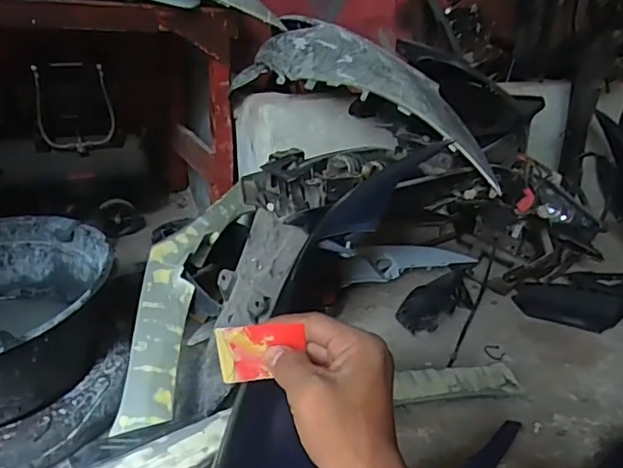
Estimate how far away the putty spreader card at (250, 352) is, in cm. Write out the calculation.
Edge pixels: (218, 356), (306, 346)
Actual size ≈ 5.9 cm
Size in pixels = sqrt((306 - 218)^2 + (356 - 346)^2) = 89 px
Focal length ≈ 540 px
Distance = focal length * actual size / size in pixels = 540 * 5.9 / 89 = 35.8 cm
